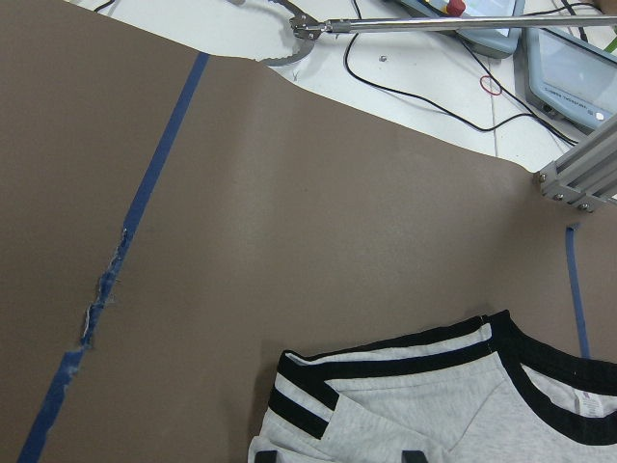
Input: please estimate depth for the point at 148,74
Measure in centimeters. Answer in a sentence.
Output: The estimated depth of the point at 148,74 from the camera is 39.0 cm.
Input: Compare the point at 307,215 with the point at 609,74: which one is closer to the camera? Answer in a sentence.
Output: Measured from the camera, the closer of the point at 307,215 and the point at 609,74 is the point at 307,215.
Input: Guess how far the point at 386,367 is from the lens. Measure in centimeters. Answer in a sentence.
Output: Looking through the camera, the point at 386,367 is about 32.7 cm away.
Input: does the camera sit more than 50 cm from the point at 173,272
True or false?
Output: false
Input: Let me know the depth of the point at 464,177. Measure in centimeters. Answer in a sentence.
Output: Relative to the camera, the point at 464,177 sits at a depth of 45.1 cm.
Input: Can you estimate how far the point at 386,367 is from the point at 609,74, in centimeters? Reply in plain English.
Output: Straight-line distance, the point at 609,74 to the point at 386,367: 79.2 cm.
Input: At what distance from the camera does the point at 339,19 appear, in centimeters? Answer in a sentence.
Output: The estimated depth of the point at 339,19 from the camera is 63.2 cm.
